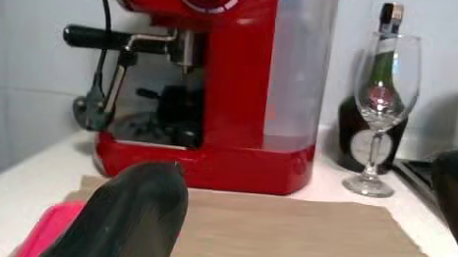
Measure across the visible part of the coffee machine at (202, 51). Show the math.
Real size ≈ 32.3 cm
Edge pixels: (66, 28), (326, 73)
Size in pixels = √((326 - 66)² + (73 - 28)²) = 264 px
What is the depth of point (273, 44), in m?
0.43
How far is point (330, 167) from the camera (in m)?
0.60
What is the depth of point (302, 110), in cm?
46.4
